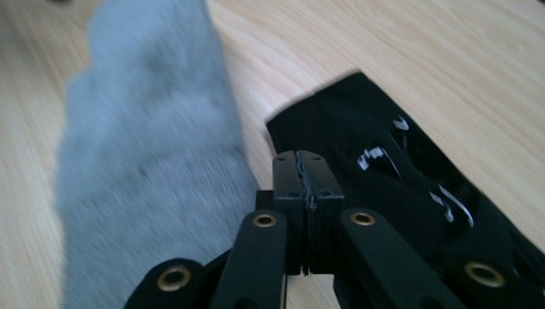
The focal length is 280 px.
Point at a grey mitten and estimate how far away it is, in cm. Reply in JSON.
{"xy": [133, 162], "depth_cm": 17.6}
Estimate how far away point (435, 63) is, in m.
0.232
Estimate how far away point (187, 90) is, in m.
0.199
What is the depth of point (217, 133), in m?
0.187
